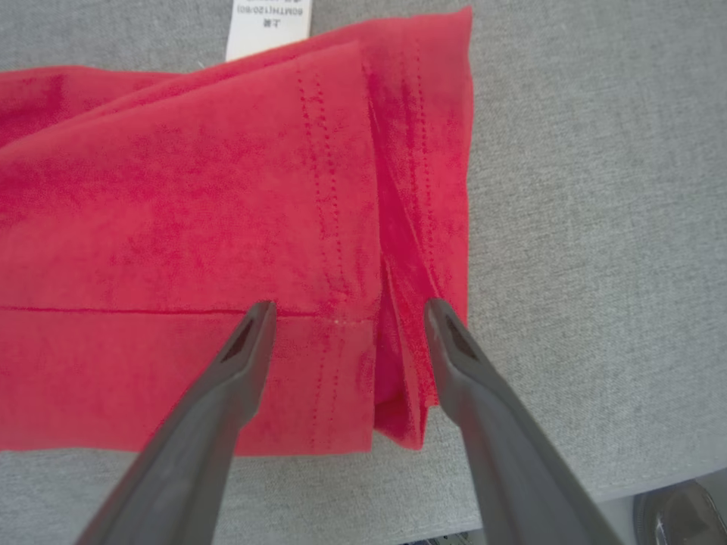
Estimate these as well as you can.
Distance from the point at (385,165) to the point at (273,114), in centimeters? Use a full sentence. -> In the real scene, the point at (273,114) and the point at (385,165) are separated by 3.6 centimeters, point to point.
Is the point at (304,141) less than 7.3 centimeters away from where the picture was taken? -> nope
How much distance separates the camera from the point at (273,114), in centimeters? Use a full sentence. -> The camera is separated from the point at (273,114) by 11.2 centimeters.
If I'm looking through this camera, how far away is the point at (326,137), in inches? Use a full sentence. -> From the lens, the point at (326,137) is about 4.4 inches away.
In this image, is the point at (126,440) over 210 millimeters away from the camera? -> nope
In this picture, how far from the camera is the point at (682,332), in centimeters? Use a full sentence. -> The range from the camera to the point at (682,332) is 13.2 centimeters.
